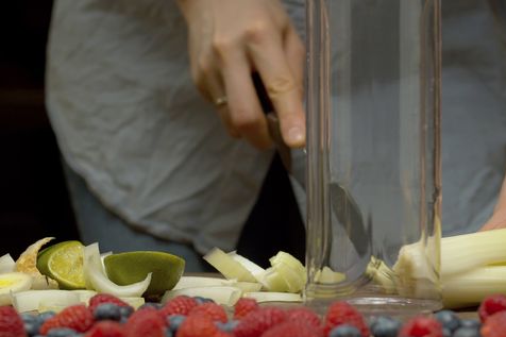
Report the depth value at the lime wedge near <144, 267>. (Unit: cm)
125.2 cm
